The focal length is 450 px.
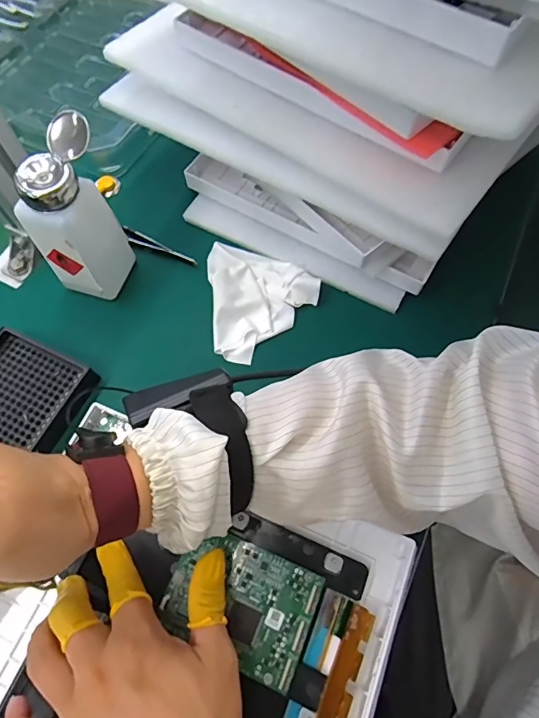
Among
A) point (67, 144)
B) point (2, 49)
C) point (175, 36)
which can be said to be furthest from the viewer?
point (2, 49)

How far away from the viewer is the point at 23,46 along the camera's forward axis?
547 mm

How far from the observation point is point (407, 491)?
0.832 feet

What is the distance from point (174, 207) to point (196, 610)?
1.174 ft

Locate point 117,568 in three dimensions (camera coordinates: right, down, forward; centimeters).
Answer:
(-9.8, 13.4, 28.7)

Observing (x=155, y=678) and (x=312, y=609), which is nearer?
(x=155, y=678)

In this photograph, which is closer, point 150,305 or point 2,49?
point 150,305

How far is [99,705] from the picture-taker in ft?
0.76

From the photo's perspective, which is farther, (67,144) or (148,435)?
(67,144)

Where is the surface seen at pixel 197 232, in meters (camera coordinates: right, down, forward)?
(-0.071, -0.124, 0.437)

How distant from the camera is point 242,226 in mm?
430

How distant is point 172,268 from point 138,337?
0.250ft

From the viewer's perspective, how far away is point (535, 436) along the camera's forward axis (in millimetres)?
231

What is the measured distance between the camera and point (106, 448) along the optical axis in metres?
0.22

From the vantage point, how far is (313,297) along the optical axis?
39.5 centimetres

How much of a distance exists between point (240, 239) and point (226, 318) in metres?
0.09

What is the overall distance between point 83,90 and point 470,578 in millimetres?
694

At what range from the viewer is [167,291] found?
16.27 inches

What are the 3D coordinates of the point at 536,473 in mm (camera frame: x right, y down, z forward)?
(138, 59, 231)

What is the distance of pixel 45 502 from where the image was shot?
0.18 meters

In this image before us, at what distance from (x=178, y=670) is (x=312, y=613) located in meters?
0.09

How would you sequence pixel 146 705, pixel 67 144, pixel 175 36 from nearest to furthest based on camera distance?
pixel 146 705 → pixel 67 144 → pixel 175 36

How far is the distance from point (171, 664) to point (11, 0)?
30.88 inches
